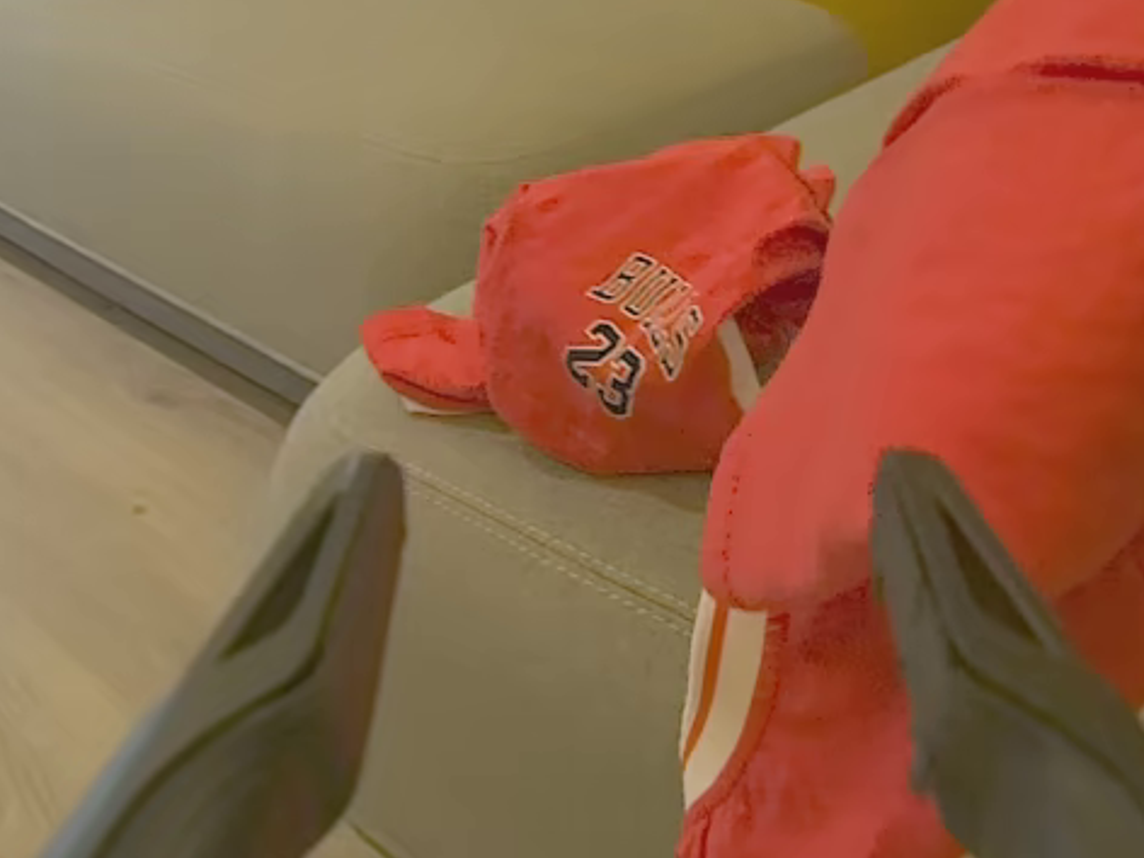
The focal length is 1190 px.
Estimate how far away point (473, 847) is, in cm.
52.7
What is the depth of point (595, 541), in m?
0.45
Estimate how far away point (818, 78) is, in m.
1.06
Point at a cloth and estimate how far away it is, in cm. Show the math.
Pixel: (614, 342)
Edges: (537, 445), (644, 158)
Apparent size = √((644 − 537)² + (445 − 158)²) = 306 px
True size ≈ 11.8 cm
Depth = focal length × true size / apparent size = 1190 × 11.8 / 306 = 45.9 cm
